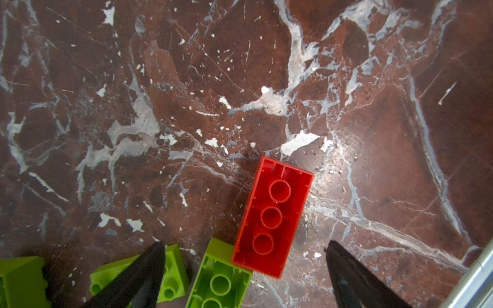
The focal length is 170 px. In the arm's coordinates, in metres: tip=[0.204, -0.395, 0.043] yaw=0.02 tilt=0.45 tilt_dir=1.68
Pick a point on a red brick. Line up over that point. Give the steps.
Red brick: pixel (272, 216)
Where the gripper would land: (245, 239)
Offset right in the image ≈ 0.017 m
Offset up in the image ≈ 0.015 m
Image right, in the arm's axes = (cos(yaw), sin(yaw)) = (cos(0.02), sin(0.02)) = (1.000, 0.020)
Image up, in the arm's axes = (-sin(yaw), cos(yaw)) = (-0.020, 1.000)
Move = offset right × image right + offset up × image up = 0.017 × (1.000, 0.020) + 0.015 × (-0.020, 1.000) = (0.017, 0.015) m
Goal = tip + move = (0.204, -0.395) + (0.017, 0.015) = (0.221, -0.380) m
Length of the move = √(0.017² + 0.015²) = 0.023 m
Lined up already (within 0.02 m)? 0.023 ≥ 0.02, so no
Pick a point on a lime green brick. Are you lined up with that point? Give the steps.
Lime green brick: pixel (218, 278)
Where the gripper would land: (245, 239)
Offset right in the image ≈ -0.016 m
Offset up in the image ≈ -0.024 m
Image right, in the arm's axes = (cos(yaw), sin(yaw)) = (cos(0.02), sin(0.02)) = (1.000, 0.020)
Image up, in the arm's axes = (-sin(yaw), cos(yaw)) = (-0.020, 1.000)
Move = offset right × image right + offset up × image up = -0.016 × (1.000, 0.020) + (-0.024) × (-0.020, 1.000) = (-0.016, -0.024) m
Goal = tip + move = (0.204, -0.395) + (-0.016, -0.024) = (0.188, -0.419) m
Length of the move = √((-0.016)² + (-0.024)²) = 0.029 m
Lined up (within 0.02 m)? 0.029 ≥ 0.02, so no
